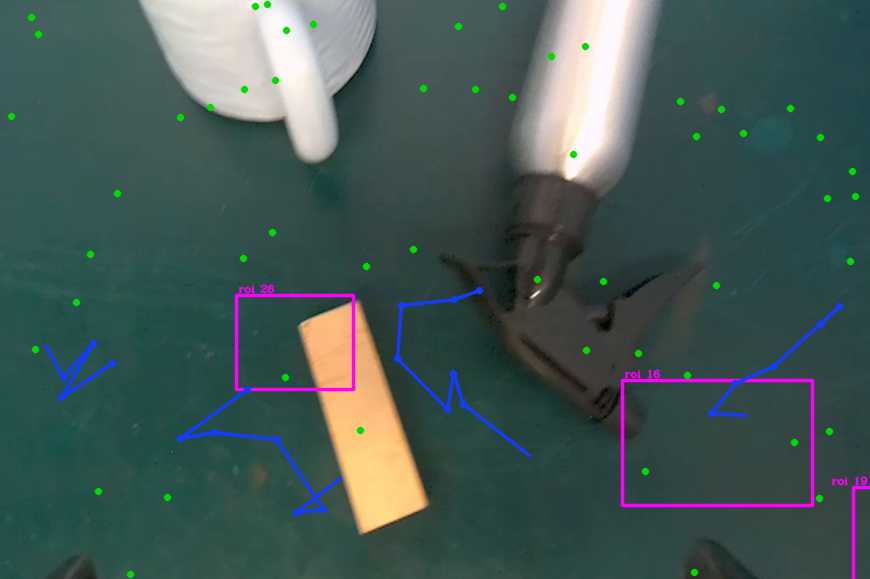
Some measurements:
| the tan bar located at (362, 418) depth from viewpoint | 8.9 inches |
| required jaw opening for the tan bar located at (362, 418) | 1.0 inches |
